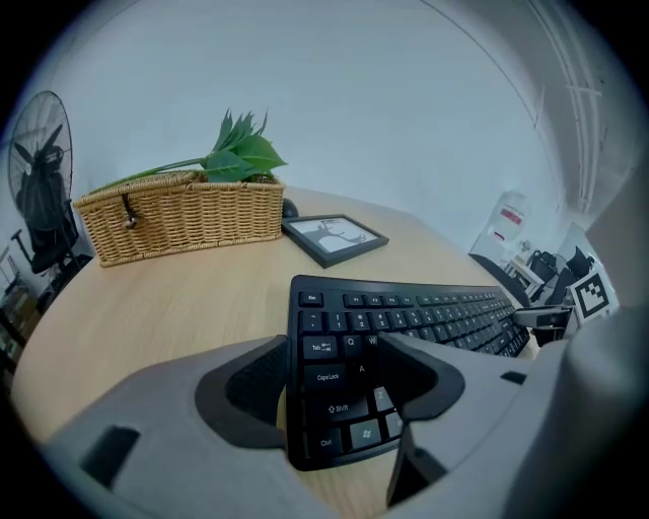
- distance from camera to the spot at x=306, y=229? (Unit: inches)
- 11.2in
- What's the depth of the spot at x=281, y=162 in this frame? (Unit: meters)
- 0.196m
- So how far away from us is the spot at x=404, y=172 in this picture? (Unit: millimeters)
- 691mm
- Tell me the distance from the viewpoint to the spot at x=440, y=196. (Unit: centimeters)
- 78.4cm
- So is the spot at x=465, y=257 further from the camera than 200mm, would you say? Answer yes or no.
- yes
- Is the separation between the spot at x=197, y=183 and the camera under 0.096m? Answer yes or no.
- no
